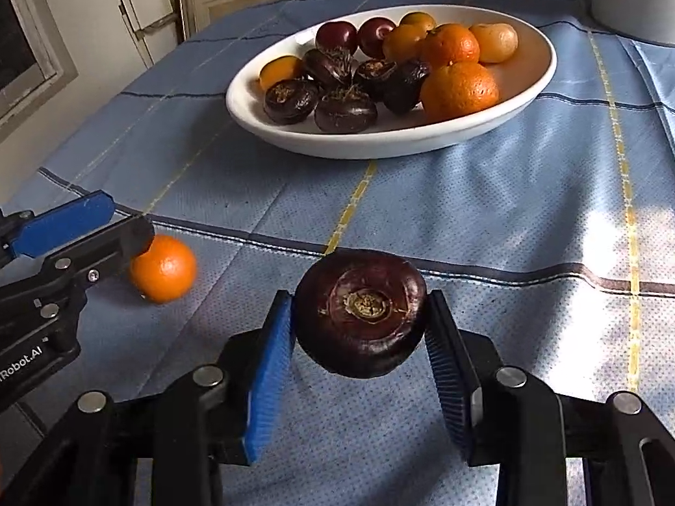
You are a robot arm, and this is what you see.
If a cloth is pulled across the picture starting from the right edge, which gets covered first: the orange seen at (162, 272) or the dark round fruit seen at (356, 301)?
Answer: the dark round fruit
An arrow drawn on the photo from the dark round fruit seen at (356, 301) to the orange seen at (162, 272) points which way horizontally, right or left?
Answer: left
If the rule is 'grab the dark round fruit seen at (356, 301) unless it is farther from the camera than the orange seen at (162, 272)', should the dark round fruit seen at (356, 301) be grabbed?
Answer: yes
